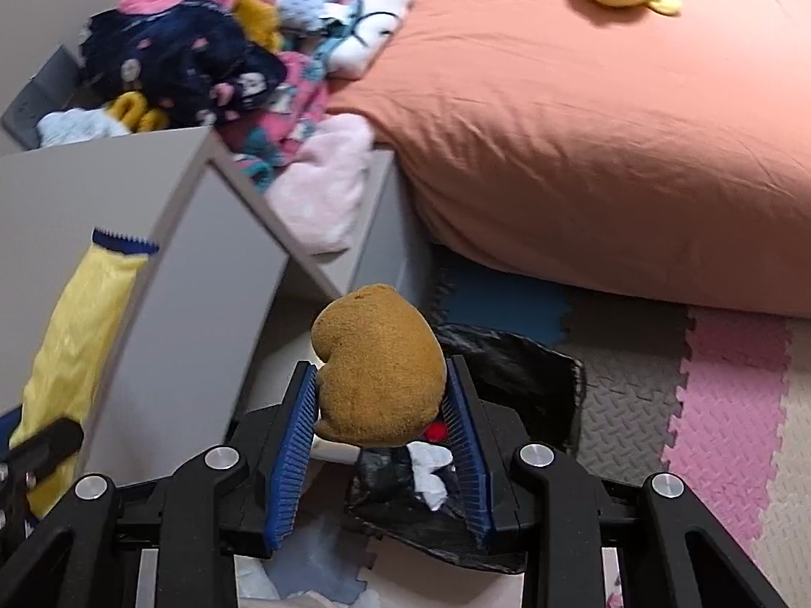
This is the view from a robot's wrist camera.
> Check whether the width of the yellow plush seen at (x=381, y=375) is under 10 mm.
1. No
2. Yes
1
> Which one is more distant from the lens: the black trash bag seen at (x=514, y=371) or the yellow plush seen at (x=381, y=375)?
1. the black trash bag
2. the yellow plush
1
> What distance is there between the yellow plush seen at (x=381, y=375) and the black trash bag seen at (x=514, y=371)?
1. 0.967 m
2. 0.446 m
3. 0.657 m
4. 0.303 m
3
